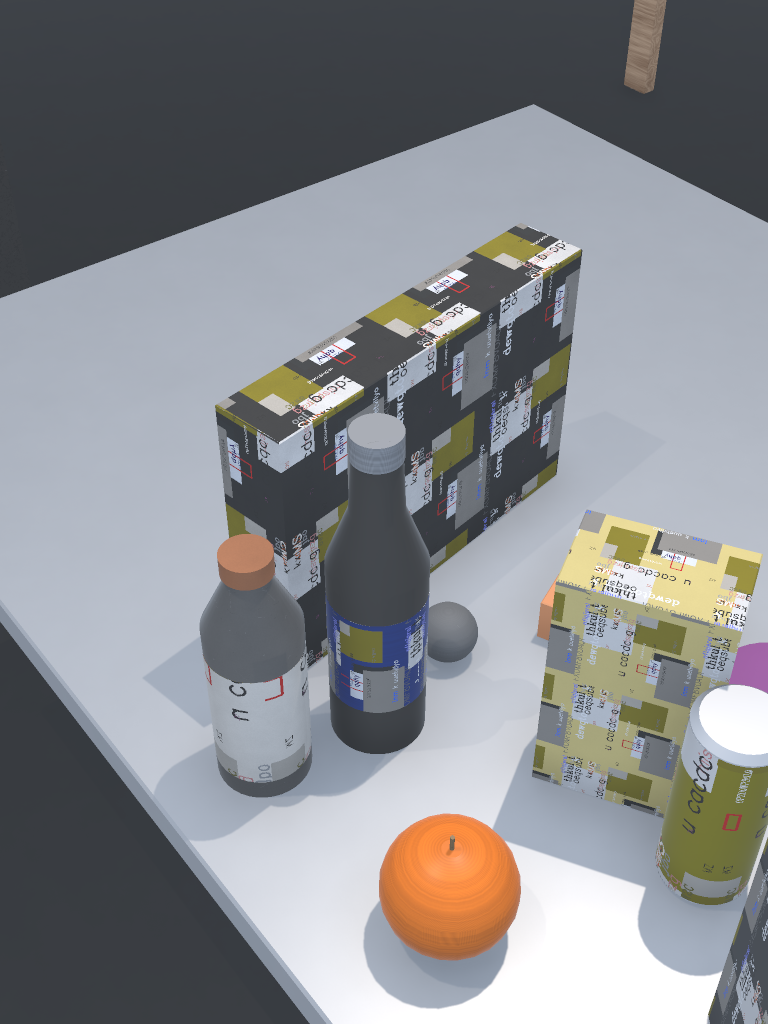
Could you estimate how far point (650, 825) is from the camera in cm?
77.6

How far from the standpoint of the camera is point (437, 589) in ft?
3.023

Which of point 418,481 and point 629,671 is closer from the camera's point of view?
point 629,671

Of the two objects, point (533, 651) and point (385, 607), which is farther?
point (533, 651)

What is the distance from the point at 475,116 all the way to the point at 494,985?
8.328 feet

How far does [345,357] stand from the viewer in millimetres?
787

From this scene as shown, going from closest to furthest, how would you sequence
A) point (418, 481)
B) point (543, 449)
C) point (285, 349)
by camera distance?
point (418, 481) < point (543, 449) < point (285, 349)

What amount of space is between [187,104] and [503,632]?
240.6 centimetres

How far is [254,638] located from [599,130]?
244.9 cm

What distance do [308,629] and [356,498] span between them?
0.550 ft

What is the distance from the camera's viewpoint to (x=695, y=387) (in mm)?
1098

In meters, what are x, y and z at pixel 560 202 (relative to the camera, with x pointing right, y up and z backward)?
(0.178, 0.313, -1.331)

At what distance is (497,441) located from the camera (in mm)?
916

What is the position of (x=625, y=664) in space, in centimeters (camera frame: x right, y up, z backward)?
(13.0, -8.2, -70.9)

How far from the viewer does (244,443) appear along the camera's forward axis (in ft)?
2.467

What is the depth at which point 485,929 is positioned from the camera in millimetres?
675

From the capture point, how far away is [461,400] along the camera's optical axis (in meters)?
0.853
